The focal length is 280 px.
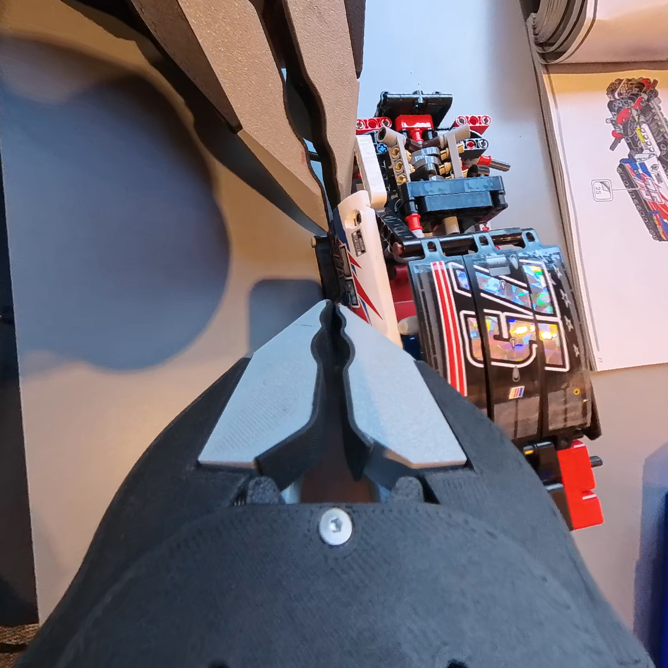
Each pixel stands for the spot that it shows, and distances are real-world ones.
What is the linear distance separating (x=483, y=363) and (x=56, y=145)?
0.27 metres

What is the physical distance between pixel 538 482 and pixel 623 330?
213mm

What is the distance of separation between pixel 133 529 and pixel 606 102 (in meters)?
0.36

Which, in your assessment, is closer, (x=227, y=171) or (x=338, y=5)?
(x=338, y=5)

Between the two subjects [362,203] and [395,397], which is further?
[362,203]

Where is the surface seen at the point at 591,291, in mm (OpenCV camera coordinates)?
(182, -30, 198)

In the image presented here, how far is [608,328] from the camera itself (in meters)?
0.20

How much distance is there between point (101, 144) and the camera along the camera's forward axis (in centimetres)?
17.2

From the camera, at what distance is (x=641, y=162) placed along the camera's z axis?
211mm

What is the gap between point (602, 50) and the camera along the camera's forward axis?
193 mm

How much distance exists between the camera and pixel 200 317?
168 mm

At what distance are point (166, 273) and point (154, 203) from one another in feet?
0.15

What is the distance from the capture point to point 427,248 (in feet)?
0.38

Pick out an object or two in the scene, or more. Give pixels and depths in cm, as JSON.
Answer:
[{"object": "black curved lego roof panel", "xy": [506, 325], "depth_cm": 11.5}]

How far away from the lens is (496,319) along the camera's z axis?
115 millimetres

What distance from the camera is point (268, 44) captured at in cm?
11.0

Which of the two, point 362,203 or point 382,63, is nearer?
point 362,203

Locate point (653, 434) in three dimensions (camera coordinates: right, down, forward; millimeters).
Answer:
(222, 70, 194)
